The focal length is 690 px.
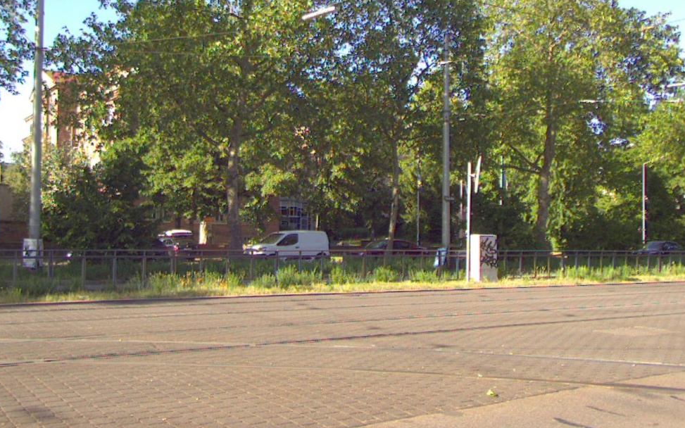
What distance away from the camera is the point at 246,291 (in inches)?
573

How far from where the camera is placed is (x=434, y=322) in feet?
35.5

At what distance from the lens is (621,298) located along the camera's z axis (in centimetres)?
1578

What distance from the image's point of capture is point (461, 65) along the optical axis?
3594 centimetres

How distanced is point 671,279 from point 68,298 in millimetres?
17863

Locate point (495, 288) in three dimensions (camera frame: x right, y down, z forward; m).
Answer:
(3.55, 1.71, 17.24)

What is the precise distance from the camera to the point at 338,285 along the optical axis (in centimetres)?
1650

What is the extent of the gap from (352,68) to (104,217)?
18551 mm

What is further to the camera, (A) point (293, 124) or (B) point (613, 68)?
(B) point (613, 68)

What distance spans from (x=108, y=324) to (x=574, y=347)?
5994 mm

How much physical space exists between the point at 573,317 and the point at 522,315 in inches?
32.6

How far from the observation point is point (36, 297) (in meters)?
12.0

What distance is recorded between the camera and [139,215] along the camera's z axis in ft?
80.1

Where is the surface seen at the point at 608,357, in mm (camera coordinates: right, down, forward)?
(2959, 1564, 8440)

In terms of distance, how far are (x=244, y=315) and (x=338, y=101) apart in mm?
27459

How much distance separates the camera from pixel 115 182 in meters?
23.9

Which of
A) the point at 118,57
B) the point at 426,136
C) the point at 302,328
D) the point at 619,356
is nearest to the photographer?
the point at 619,356

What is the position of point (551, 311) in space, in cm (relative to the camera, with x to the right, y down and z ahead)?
(356, 163, 1282)

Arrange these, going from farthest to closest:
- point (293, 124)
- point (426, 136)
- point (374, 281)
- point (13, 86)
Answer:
point (426, 136), point (293, 124), point (13, 86), point (374, 281)

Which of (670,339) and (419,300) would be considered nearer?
(670,339)

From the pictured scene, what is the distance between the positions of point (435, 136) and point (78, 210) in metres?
18.8

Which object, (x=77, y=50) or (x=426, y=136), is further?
(x=426, y=136)

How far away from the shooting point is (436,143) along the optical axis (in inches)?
1385
